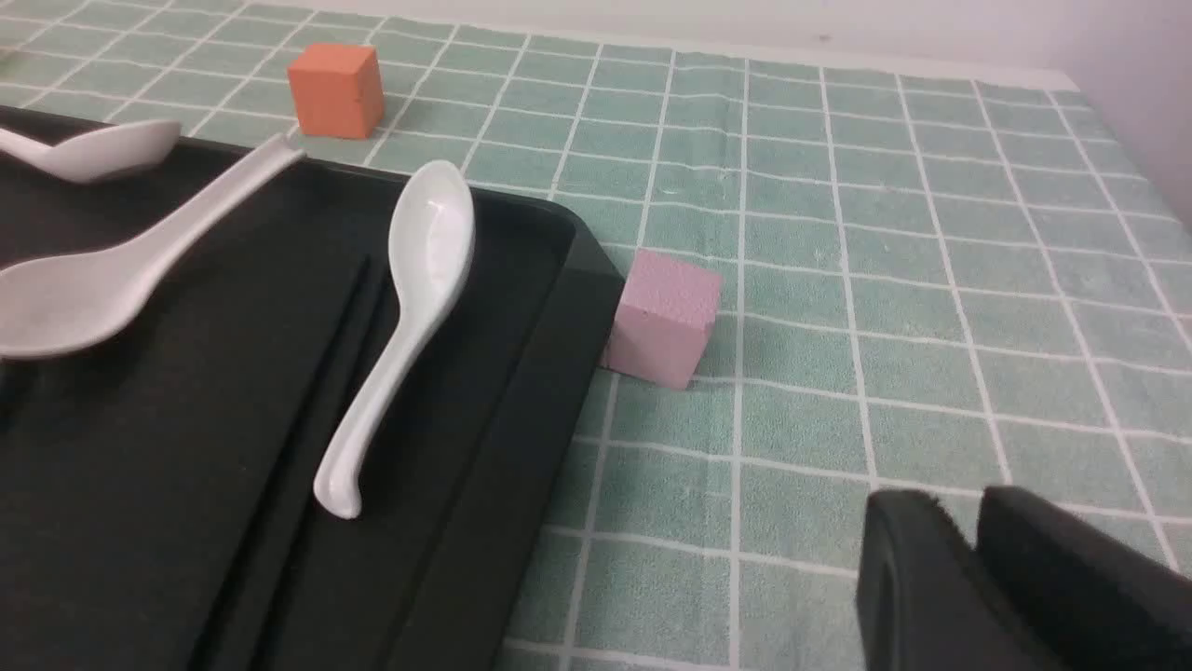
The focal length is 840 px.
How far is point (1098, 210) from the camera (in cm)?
41.9
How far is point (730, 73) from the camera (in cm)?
51.8
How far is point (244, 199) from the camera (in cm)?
35.8
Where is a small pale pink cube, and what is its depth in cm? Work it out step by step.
Location: (664, 320)
Edges: (645, 378), (682, 263)
Size in pixels = √((682 - 645)² + (378 - 263)²) = 121 px
Physical size ≈ 4.4 cm
Depth = focal length × physical size / size in pixels = 840 × 4.4 / 121 = 30.5 cm
